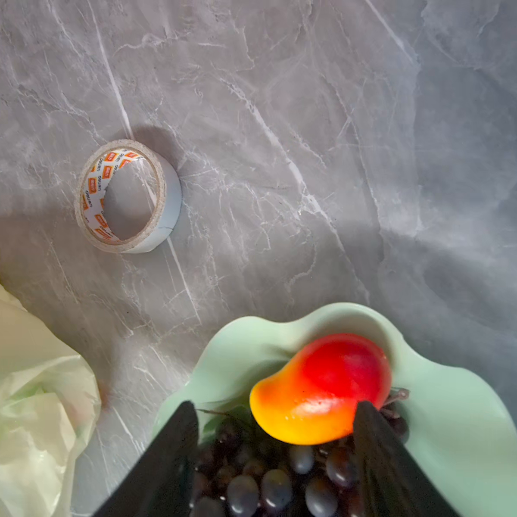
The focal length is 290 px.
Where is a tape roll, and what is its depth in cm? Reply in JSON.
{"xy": [116, 153], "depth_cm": 26.1}
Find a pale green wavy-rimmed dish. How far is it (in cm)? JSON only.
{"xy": [464, 442], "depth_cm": 16.2}
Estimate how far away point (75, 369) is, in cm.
23.0
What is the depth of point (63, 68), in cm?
30.5
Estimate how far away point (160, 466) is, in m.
0.07
